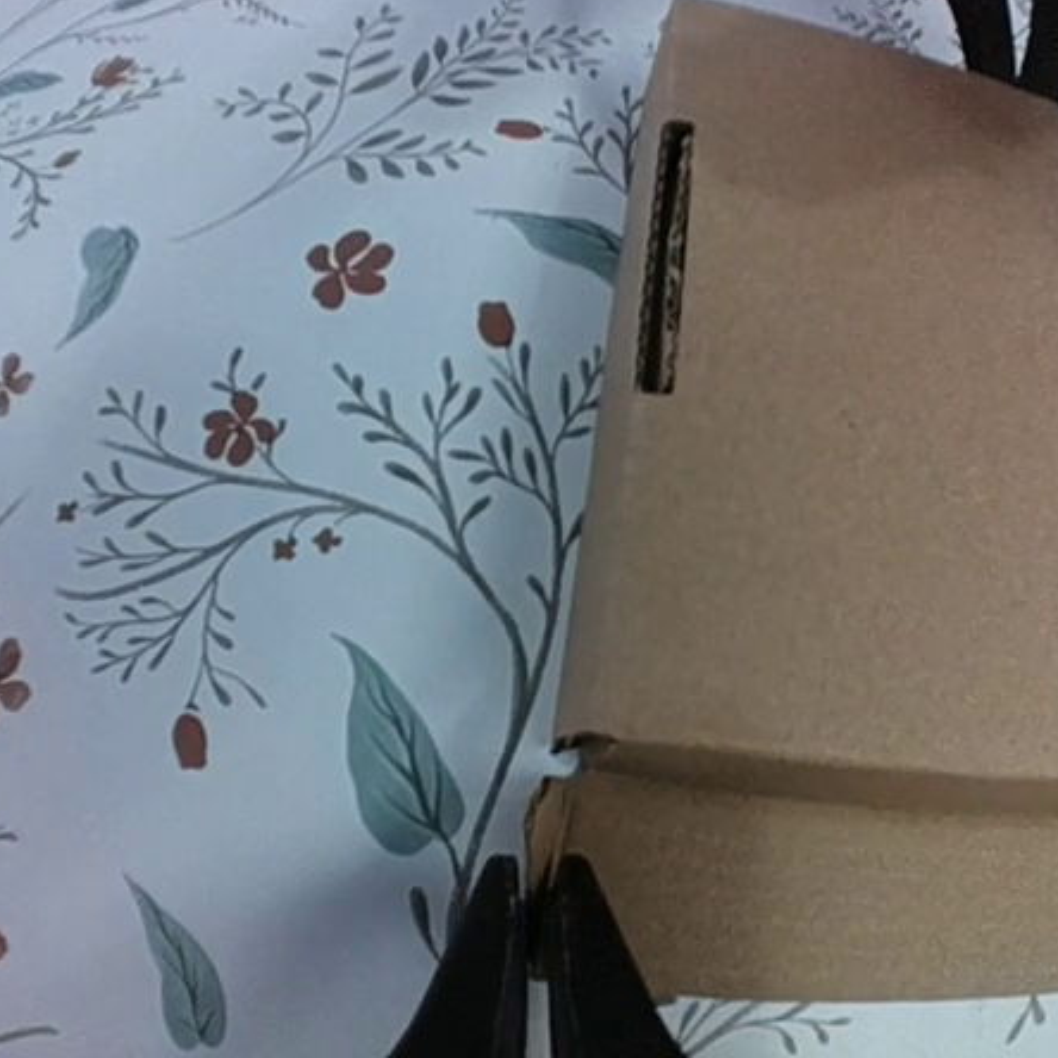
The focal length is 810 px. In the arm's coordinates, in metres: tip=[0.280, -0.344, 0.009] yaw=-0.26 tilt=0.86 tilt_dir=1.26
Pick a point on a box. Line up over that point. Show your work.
Box: at (932, 701)
Going straight down, the gripper lands at: (539, 893)
Gap right in the image ≈ 0.042 m
Gap up in the image ≈ 0.021 m
Image right, in the arm's axes = (cos(yaw), sin(yaw)) = (cos(-0.26), sin(-0.26)) = (0.966, -0.257)
Image up, in the arm's axes = (-sin(yaw), cos(yaw)) = (0.257, 0.966)
Move = gap right × image right + gap up × image up = 0.042 × (0.966, -0.257) + 0.021 × (0.257, 0.966) = (0.046, 0.009) m
Target = tip + move = (0.280, -0.344) + (0.046, 0.009) = (0.326, -0.335) m
Length of the move = √(0.046² + 0.009²) = 0.047 m
Lined up before the move (within 0.02 m)? 0.047 ≥ 0.02, so no
